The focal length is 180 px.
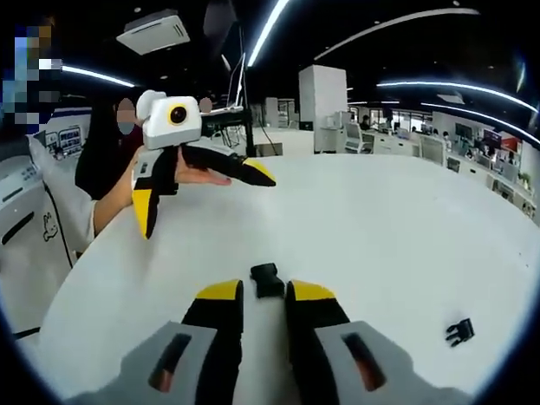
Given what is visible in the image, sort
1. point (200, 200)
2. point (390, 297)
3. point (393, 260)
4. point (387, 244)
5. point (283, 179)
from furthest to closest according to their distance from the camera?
point (283, 179)
point (200, 200)
point (387, 244)
point (393, 260)
point (390, 297)

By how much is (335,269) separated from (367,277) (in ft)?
0.095

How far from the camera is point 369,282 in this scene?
0.120 metres

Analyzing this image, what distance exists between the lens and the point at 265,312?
0.106 metres

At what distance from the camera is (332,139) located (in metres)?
4.155

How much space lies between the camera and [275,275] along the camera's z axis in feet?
0.426

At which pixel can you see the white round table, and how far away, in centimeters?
(389, 230), 18.1 centimeters

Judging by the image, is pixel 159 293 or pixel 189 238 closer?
pixel 159 293

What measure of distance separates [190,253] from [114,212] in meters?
0.234

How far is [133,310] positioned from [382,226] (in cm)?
26.5

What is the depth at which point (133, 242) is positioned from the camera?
175 mm

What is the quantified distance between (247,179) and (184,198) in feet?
0.454

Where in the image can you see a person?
(107, 152)

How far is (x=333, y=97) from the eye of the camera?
13.331ft

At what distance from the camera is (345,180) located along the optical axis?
34.6 centimetres

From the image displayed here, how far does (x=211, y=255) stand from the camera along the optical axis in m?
0.162

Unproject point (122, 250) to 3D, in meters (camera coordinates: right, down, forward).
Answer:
(-0.173, 0.056, 0.158)

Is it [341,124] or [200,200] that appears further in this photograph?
[341,124]

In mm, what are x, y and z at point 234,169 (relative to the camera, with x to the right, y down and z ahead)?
(-46, -43, 231)
